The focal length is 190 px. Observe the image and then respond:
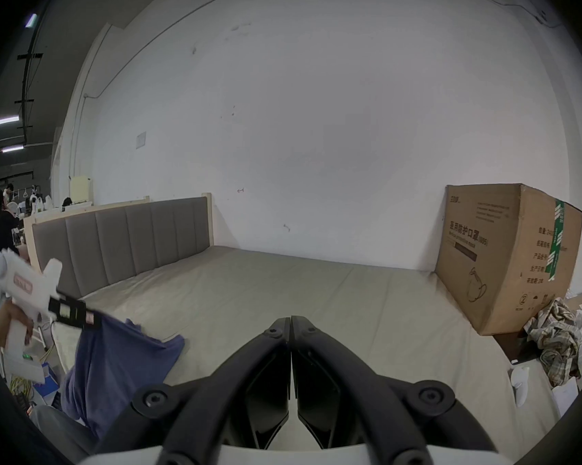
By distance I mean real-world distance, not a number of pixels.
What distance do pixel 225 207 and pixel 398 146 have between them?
1.173m

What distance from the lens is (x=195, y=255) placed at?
116.9 centimetres

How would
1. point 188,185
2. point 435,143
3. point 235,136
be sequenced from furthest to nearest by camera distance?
point 188,185
point 235,136
point 435,143

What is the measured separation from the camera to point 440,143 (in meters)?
0.785

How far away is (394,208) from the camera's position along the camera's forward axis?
95.9cm

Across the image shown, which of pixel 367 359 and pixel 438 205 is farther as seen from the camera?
pixel 438 205

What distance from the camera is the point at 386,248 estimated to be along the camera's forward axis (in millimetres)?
1011

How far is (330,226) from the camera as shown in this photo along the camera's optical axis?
110.0 cm

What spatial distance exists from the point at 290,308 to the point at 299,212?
2.098 feet

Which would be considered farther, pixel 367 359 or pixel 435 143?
pixel 435 143

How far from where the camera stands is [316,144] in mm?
1032

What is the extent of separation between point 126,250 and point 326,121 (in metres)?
1.263

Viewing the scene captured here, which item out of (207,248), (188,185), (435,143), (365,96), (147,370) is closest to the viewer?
(147,370)

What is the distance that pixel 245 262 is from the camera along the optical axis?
1064 millimetres

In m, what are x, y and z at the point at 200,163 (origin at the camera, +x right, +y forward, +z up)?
(-0.689, 1.329, 0.526)

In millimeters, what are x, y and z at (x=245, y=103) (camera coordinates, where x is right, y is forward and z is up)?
(-312, 1121, 881)

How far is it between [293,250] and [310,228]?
6.97 inches

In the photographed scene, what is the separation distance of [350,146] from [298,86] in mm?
517

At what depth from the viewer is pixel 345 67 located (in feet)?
2.825

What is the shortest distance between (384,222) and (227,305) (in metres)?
0.878

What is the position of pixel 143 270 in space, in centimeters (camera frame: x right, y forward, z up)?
(-77.9, 82.6, -19.8)

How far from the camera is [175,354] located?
37.9cm

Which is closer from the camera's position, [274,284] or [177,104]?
[274,284]
